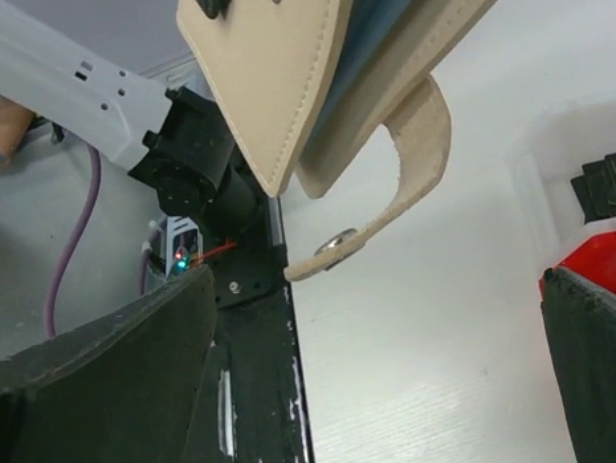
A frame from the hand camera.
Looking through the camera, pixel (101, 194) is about 71 centimetres away.
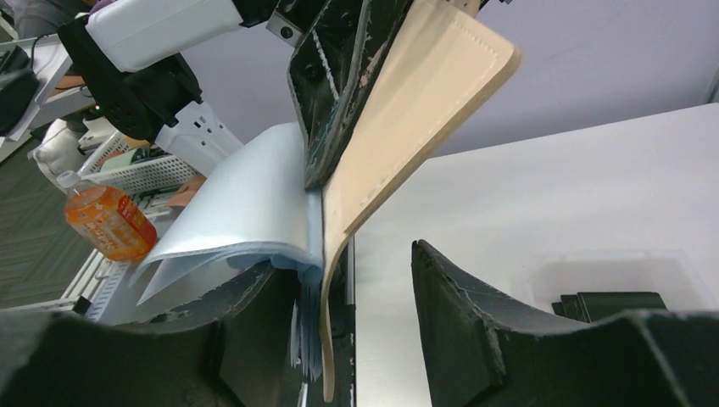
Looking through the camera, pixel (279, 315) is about 11 centimetres away.
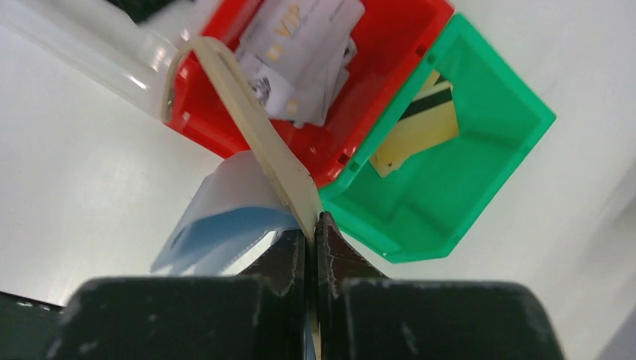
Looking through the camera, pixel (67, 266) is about 28 centimetres away.
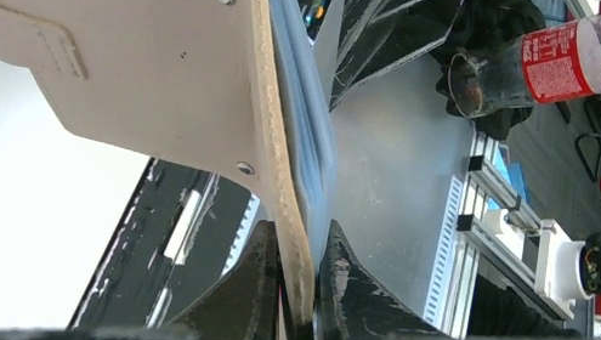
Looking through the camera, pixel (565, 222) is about 343 centimetres away.
